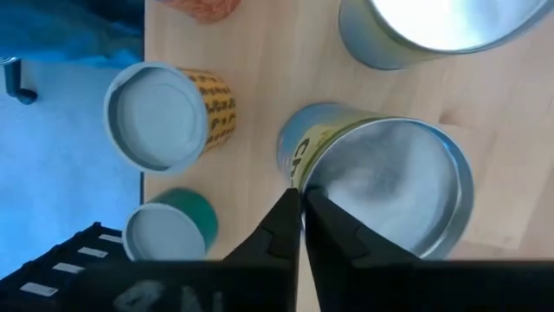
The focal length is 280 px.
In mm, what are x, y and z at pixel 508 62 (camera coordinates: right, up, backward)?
(178, 71, -213)

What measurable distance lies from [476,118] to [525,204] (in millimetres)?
89

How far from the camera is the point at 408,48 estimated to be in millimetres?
103

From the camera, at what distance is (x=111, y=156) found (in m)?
1.234

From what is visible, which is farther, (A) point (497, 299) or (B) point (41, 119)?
(B) point (41, 119)

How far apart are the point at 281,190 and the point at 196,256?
82mm

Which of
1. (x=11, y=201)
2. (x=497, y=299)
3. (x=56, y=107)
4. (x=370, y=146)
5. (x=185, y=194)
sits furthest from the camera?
(x=11, y=201)

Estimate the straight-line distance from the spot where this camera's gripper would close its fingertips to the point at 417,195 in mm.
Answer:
50

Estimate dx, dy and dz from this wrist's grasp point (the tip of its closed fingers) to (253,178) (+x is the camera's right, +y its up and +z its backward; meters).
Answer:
(-0.030, 0.000, -0.111)

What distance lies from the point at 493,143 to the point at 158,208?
272mm

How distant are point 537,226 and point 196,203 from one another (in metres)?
0.290

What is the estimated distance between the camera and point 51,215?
1365 mm

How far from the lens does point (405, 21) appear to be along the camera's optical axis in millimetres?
92

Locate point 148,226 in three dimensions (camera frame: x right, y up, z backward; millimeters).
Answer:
(-100, -56, -214)

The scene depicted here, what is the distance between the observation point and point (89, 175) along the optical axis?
4.181 feet

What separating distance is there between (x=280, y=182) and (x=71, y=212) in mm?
1532

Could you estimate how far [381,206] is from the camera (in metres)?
0.118

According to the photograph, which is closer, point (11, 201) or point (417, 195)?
point (417, 195)

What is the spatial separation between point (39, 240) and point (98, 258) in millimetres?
1383

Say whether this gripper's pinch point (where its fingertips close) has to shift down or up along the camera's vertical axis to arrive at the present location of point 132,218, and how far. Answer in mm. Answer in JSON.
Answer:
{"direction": "down", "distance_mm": 30}

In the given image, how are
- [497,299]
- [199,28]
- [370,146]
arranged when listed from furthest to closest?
[199,28]
[370,146]
[497,299]

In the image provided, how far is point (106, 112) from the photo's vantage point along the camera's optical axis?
0.160 meters

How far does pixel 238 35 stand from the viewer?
195 millimetres

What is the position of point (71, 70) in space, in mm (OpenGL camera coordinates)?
(-865, 350, -1156)

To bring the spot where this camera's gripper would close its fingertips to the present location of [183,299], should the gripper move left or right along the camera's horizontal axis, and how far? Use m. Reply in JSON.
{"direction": "left", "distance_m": 0.022}

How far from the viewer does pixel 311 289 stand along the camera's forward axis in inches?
9.25

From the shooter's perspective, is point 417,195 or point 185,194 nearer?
point 417,195
